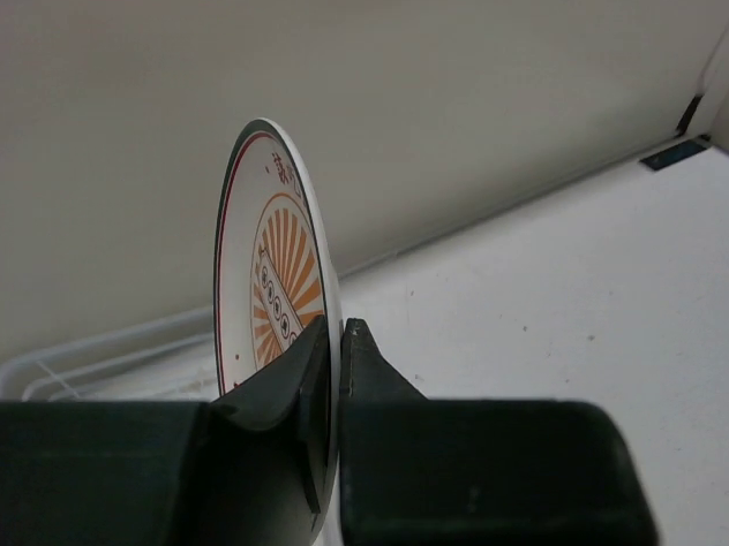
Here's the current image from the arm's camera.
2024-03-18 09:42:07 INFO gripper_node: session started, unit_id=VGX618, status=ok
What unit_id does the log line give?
The unit_id in the log line is VGX618.
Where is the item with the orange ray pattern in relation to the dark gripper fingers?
It is held upright between the two dark gripper fingers.
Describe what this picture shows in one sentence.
A dark gripper holds a white plate with an orange sunburst design on edge, above a speckled white surface with a white wire rack behind it.
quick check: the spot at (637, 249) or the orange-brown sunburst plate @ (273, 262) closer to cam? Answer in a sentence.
Of the orange-brown sunburst plate @ (273, 262) and the spot at (637, 249), the one nearer the lens is the orange-brown sunburst plate @ (273, 262).
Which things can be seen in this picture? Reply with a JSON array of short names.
["decorated plate", "dark gripper fingers", "white wire rack", "white surface", "plain wall"]
